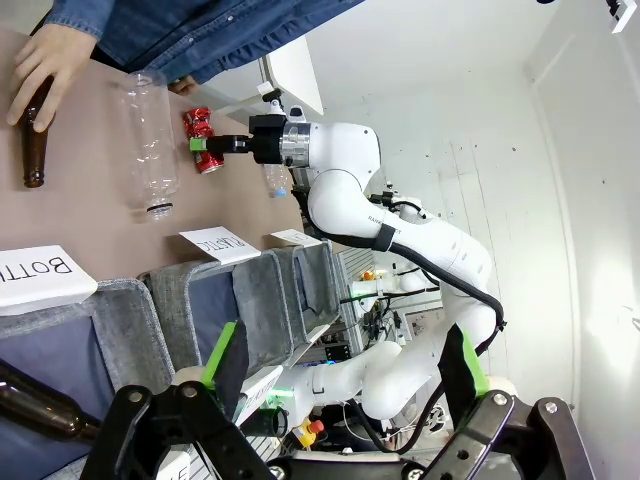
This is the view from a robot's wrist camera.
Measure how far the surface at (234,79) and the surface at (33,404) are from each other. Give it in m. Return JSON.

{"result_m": 2.29}

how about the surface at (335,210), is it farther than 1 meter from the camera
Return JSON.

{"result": false}

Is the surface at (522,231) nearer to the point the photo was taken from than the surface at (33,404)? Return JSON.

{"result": false}

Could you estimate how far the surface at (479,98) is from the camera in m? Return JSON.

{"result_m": 2.70}

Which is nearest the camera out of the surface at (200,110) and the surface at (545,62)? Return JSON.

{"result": "surface at (200,110)"}

